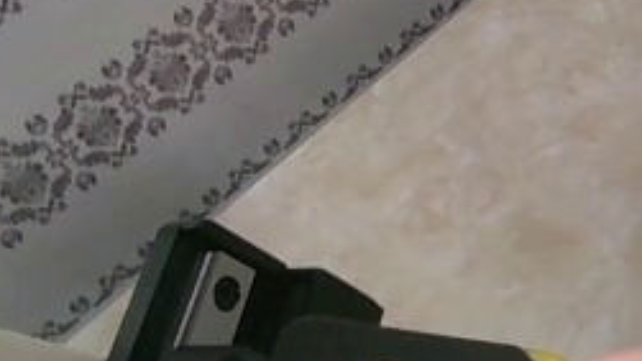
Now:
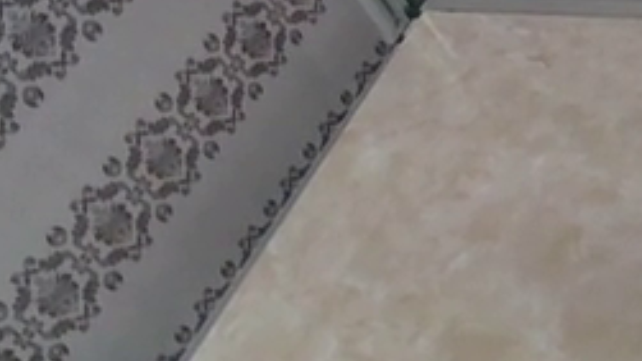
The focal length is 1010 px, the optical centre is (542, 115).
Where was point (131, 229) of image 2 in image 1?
[252, 32]
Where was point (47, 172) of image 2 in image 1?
out of view
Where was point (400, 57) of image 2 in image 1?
out of view
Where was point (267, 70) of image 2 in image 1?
out of view
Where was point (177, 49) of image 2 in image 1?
out of view
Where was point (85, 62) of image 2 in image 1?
out of view
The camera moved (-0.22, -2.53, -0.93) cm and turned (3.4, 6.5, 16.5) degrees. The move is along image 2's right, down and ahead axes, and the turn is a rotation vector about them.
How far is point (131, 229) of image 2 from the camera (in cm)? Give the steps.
Match in image 1: (252, 32)
Lens distortion: small
Without the rotation = (252, 32) rotated by (-3.4, -6.5, -16.5) degrees = (121, 195)
Disparity in y = 195 − 229 = -34 px
Pixels from centre = 195 − 115 = 80 px
Depth = (focal length × move down − pixels from centre × move ahead) / disparity = (1010 × (-2.53) − 80 × (-0.93)) / (-34) = (-2555.3 − (-74.4)) / (-34) = -2480.9 / (-34) = 73.0 cm
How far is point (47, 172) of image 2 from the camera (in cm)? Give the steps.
Match in image 1: out of view, so can't triangulate
Depth by eye ≈ 67.3 cm
